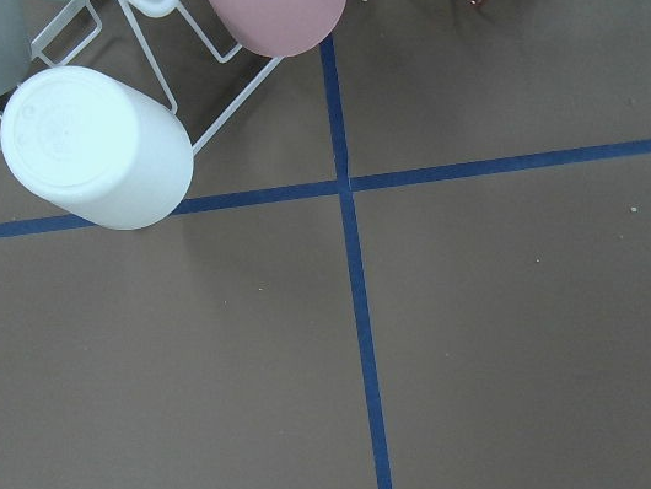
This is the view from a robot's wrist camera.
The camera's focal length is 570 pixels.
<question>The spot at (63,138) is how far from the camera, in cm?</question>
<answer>roughly 23.3 centimetres</answer>
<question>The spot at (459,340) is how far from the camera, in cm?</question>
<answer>roughly 40.5 centimetres</answer>
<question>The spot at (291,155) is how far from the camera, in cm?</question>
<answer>roughly 40.1 centimetres</answer>
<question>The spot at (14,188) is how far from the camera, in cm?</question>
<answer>roughly 39.2 centimetres</answer>
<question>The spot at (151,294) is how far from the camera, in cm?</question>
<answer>roughly 39.6 centimetres</answer>
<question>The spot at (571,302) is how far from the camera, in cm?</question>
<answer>roughly 40.9 centimetres</answer>
